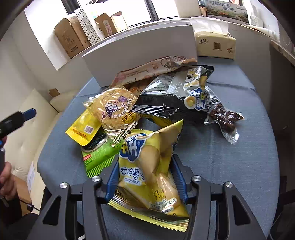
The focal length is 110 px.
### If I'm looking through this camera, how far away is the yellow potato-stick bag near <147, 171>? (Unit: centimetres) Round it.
Close to 9 centimetres.

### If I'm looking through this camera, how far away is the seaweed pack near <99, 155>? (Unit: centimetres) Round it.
Close to 15 centimetres.

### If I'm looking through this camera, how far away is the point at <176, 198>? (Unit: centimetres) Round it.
Close to 8 centimetres.

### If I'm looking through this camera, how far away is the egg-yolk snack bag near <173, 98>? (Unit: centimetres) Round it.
Close to 13 centimetres.

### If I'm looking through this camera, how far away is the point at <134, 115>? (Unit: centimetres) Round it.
Close to 17 centimetres.

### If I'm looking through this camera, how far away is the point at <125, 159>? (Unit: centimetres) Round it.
Close to 10 centimetres.

